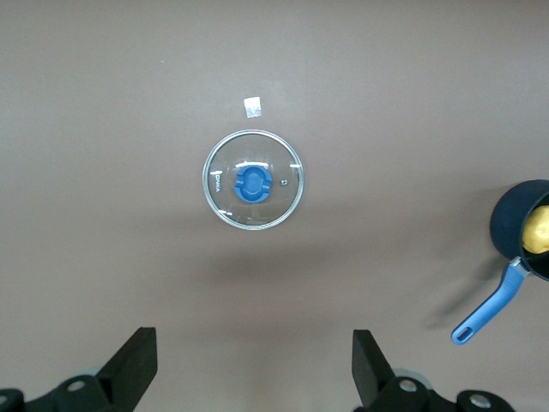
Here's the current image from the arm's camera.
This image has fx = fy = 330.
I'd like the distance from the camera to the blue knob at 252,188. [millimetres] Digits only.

529

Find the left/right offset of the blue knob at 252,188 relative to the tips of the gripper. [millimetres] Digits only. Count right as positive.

-29

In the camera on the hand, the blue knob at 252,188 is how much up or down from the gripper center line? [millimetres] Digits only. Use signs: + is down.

-64

